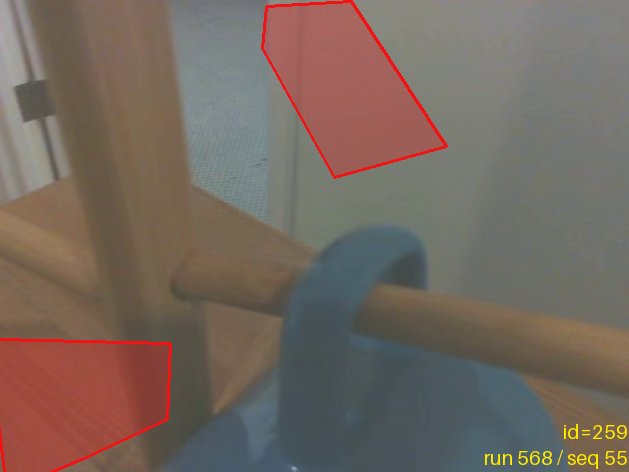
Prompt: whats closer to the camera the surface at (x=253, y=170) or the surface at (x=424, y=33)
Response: the surface at (x=424, y=33)

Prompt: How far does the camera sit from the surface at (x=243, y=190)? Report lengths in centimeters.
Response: 170.5 centimeters

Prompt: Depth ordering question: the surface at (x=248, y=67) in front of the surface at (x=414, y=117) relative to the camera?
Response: no

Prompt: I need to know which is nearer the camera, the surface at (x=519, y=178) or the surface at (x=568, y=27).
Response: the surface at (x=568, y=27)

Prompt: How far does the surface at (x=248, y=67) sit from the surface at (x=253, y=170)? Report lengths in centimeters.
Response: 74.1 centimeters

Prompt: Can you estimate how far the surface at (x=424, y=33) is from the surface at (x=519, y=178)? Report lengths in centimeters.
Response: 16.6 centimeters

